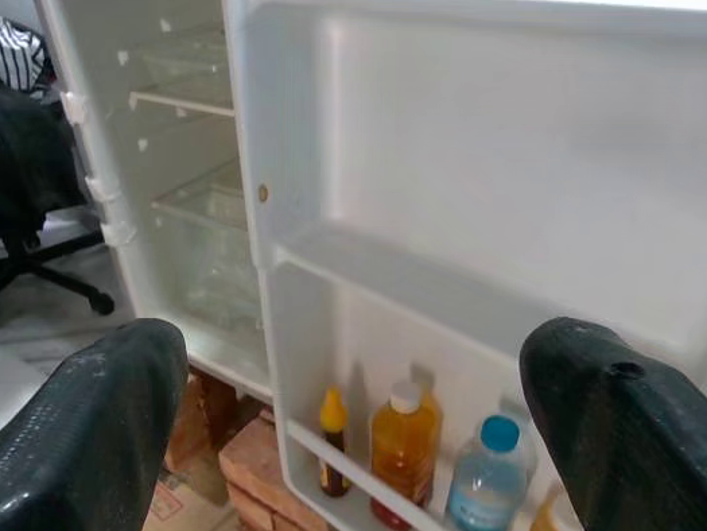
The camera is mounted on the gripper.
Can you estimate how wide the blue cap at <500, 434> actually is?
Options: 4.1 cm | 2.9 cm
2.9 cm
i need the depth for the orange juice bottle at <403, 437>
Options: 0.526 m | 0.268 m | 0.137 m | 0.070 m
0.526 m
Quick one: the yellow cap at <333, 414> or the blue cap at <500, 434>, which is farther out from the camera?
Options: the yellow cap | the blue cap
the yellow cap
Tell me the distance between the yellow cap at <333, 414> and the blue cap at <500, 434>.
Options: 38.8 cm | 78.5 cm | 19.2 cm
19.2 cm
